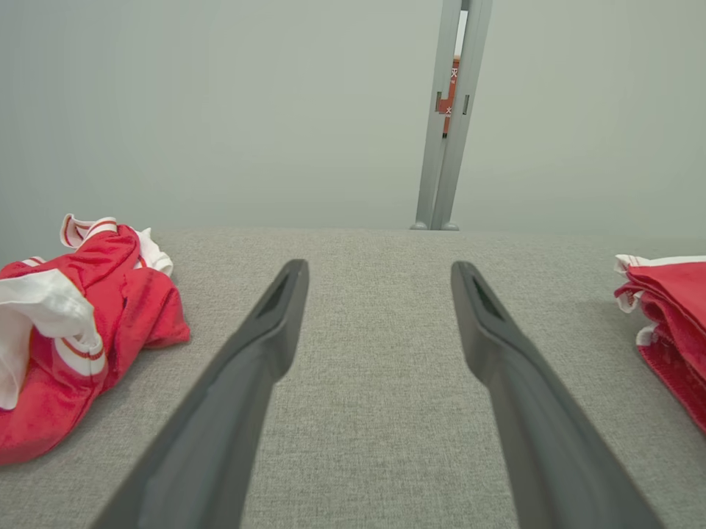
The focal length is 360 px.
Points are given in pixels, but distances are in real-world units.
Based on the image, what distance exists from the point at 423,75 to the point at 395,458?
0.614 metres

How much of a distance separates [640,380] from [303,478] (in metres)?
0.237

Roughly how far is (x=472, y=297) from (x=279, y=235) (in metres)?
0.353

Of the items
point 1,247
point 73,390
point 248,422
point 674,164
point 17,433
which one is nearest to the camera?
point 248,422

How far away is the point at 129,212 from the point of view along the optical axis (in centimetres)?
72.9

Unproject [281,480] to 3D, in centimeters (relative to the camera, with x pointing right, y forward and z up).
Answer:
(-3.7, 18.9, -11.3)

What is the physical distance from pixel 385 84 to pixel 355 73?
0.056 m

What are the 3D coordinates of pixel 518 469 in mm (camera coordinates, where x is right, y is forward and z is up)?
(29, 62, -36)

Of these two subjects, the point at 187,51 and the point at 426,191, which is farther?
the point at 426,191

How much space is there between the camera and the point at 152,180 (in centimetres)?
69.8

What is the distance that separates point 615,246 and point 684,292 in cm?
22.0

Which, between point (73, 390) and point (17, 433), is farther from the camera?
point (73, 390)

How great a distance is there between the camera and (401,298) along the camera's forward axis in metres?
0.314

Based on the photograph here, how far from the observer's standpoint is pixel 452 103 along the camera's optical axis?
64.1cm

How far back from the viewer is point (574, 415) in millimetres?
60

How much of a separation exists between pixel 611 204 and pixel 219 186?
2.719 feet

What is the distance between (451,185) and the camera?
72.3 cm

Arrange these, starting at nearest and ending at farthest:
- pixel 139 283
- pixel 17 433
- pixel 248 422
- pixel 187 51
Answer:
pixel 248 422 → pixel 17 433 → pixel 139 283 → pixel 187 51

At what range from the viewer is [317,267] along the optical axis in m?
0.357

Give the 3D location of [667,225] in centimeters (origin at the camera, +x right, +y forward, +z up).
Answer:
(73.0, 78.0, 9.1)

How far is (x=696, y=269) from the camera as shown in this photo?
0.265m

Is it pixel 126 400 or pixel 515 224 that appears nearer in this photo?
pixel 126 400

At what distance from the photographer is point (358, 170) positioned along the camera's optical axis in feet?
2.295
